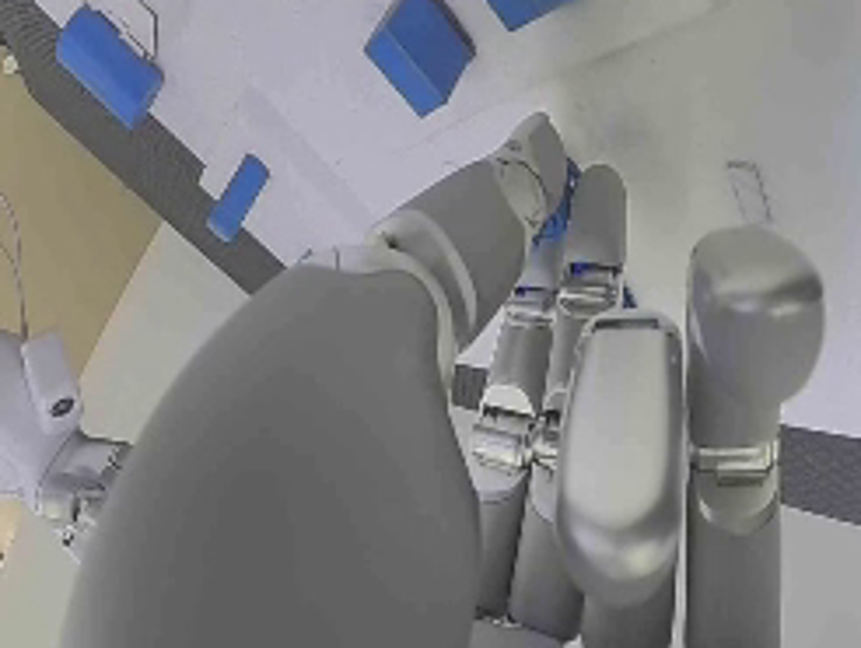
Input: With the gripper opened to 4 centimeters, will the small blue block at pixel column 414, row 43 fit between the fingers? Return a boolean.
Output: True
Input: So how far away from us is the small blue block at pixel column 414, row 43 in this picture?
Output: Approximately 10.3 centimeters.
